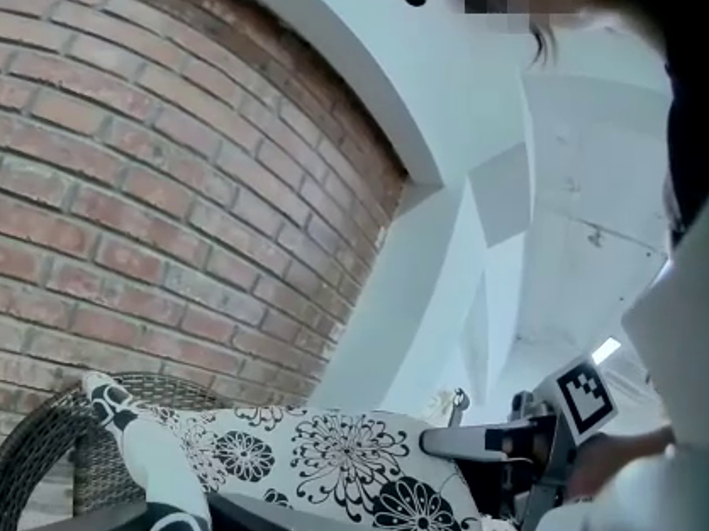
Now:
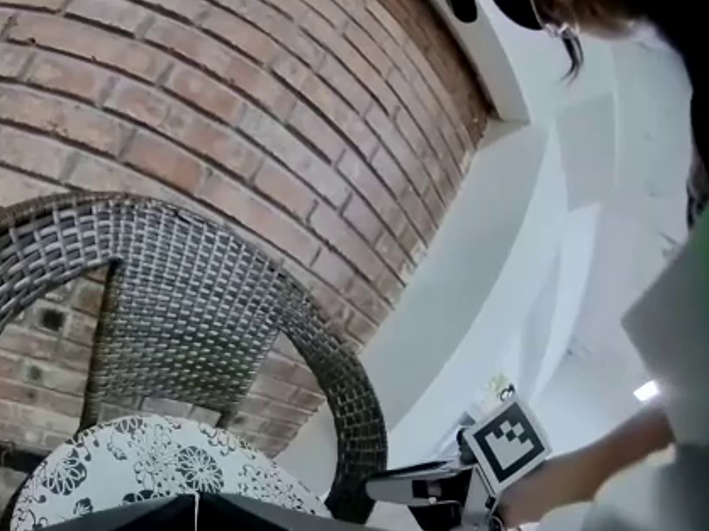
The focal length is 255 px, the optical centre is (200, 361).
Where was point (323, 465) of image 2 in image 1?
hidden
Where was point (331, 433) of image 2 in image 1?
hidden
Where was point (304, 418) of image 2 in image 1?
hidden
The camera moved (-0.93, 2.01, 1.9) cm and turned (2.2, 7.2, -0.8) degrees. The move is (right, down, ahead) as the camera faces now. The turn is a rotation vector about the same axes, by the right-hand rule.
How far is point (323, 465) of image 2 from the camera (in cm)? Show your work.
Same point in image 1: hidden, so can't triangulate
Estimated depth: about 63.8 cm
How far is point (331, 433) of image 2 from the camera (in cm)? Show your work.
Same point in image 1: hidden, so can't triangulate
Estimated depth: about 64.4 cm
